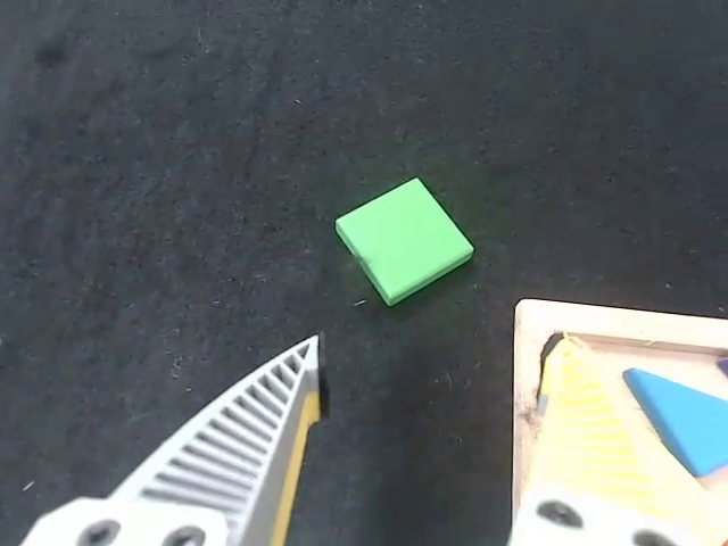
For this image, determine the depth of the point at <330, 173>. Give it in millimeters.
In this image, the depth of the point at <330, 173> is roughly 195 millimeters.

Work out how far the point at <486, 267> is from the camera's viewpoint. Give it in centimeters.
The point at <486, 267> sits 17.9 centimeters from the camera.

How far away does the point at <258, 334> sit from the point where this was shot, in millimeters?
In this image, the depth of the point at <258, 334> is roughly 171 millimeters.

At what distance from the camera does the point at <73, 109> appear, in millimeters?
The z-distance from the camera to the point at <73, 109> is 211 millimeters.

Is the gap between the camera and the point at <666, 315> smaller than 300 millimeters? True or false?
true

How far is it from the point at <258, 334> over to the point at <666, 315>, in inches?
The distance separating the point at <258, 334> and the point at <666, 315> is roughly 5.2 inches.

